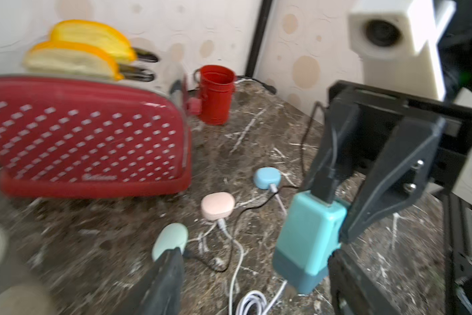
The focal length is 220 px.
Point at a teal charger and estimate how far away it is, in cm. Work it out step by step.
Position in the image: (308, 237)
Edge pixels: (292, 285), (324, 202)
Size in the image = sqrt((324 - 292)^2 + (285 - 202)^2) = 89 px
Actual size ≈ 4.6 cm
Distance = focal length * actual size / size in the image = 220 * 4.6 / 89 = 11.4 cm
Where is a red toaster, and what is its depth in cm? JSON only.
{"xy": [84, 137], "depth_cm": 30.2}
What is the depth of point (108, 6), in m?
0.440
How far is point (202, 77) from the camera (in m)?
0.529
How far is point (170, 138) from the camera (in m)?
0.340
